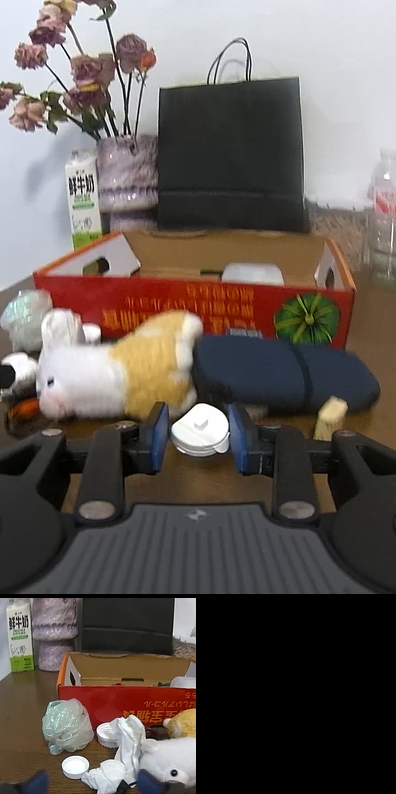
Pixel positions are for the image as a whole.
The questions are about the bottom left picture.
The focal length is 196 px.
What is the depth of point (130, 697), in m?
0.262
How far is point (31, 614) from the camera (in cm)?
49.9
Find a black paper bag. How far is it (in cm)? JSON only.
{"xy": [127, 606], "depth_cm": 46.1}
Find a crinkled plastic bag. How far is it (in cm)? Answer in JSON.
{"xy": [66, 729], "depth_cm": 21.8}
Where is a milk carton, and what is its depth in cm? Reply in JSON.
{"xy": [19, 636], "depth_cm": 51.5}
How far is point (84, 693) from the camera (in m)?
0.254
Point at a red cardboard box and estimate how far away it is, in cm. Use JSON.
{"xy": [151, 703], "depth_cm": 26.9}
